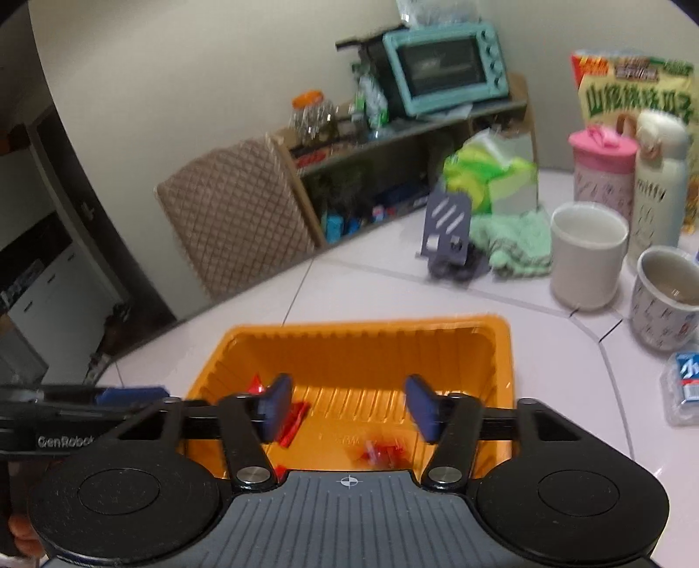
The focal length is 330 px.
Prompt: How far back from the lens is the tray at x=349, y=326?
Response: Approx. 11.0 inches.

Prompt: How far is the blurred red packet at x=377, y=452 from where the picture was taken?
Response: Approx. 9.5 inches.

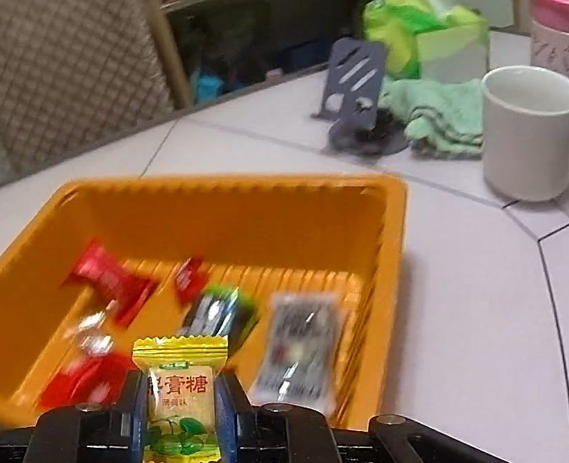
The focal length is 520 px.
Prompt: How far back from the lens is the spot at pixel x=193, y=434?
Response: Approx. 4.9 inches.

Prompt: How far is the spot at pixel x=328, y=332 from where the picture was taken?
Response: Approx. 11.8 inches.

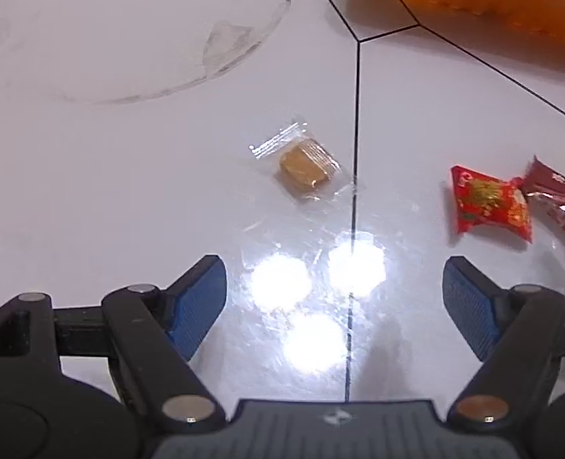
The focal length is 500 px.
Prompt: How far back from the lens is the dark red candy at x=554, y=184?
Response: Approx. 9.2 inches.

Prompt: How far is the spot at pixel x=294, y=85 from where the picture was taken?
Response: Approx. 10.4 inches.

